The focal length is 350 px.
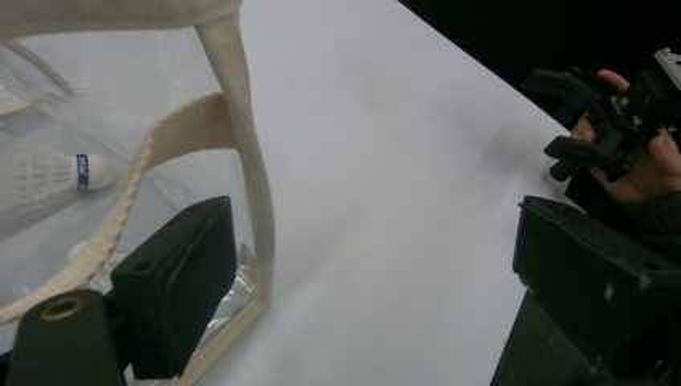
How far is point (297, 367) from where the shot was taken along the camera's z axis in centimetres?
23.3

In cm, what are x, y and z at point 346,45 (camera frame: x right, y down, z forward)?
(0.9, -19.9, 47.2)

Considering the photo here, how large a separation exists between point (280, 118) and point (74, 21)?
0.938 ft

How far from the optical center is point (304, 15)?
1.566 feet

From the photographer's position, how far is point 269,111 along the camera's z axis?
35.5cm

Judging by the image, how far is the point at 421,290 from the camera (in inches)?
11.87

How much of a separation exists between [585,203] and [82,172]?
55.3 centimetres

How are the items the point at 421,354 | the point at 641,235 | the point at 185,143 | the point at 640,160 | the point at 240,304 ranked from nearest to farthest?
the point at 185,143
the point at 240,304
the point at 421,354
the point at 640,160
the point at 641,235

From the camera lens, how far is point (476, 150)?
44.3cm

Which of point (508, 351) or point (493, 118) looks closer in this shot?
point (508, 351)

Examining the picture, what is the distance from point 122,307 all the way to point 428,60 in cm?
54.4

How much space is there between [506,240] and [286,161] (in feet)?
0.81

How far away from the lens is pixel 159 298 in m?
0.06

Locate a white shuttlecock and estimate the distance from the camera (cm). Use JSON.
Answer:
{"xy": [52, 177], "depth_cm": 23.8}

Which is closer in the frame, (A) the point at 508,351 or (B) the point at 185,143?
(B) the point at 185,143

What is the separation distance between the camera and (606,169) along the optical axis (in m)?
0.33

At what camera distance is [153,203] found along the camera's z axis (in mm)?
260

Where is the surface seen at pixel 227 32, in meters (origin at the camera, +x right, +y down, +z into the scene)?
(-0.028, -0.040, 0.087)
